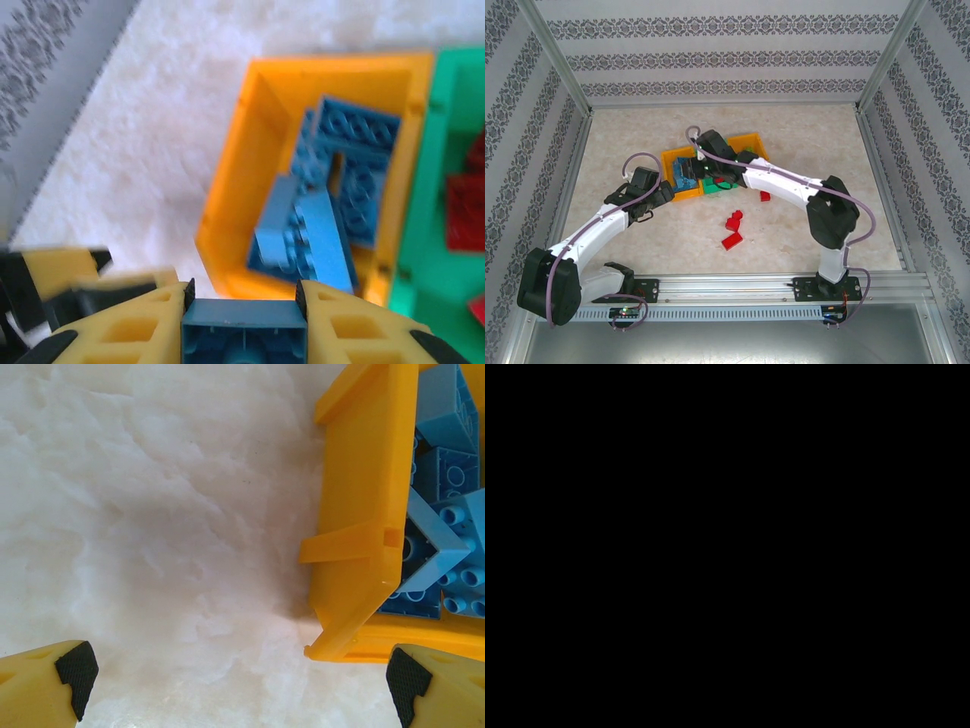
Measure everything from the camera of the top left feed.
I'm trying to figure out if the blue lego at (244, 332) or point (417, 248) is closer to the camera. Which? the blue lego at (244, 332)
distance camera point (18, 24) 41.2cm
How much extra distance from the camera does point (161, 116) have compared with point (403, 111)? 16.5cm
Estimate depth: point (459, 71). 16.2cm
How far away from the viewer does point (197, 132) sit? 33.5cm
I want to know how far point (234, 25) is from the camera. 35.1cm
